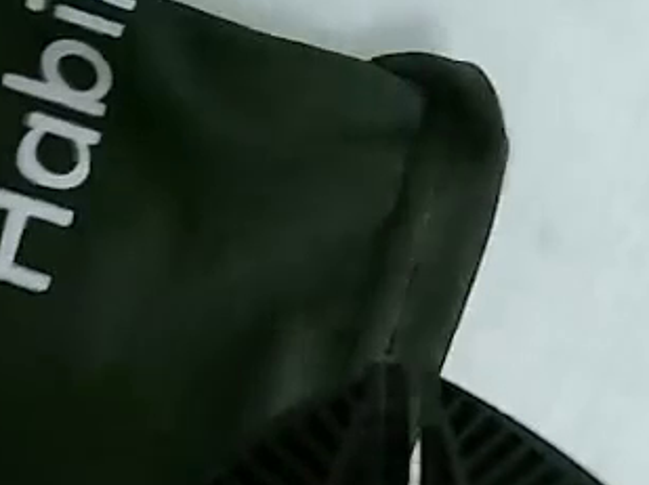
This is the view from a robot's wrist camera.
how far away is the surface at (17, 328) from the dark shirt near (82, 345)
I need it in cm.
1.1 cm

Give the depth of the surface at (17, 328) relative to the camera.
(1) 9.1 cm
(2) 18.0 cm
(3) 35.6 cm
(2)

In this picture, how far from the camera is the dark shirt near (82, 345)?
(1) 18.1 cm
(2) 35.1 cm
(1)

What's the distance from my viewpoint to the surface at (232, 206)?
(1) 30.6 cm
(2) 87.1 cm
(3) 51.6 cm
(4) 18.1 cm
(4)

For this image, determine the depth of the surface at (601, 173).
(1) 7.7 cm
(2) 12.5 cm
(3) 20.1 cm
(3)

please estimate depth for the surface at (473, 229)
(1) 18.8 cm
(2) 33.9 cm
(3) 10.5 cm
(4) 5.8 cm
(1)

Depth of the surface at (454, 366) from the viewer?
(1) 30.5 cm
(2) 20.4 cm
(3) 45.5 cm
(2)

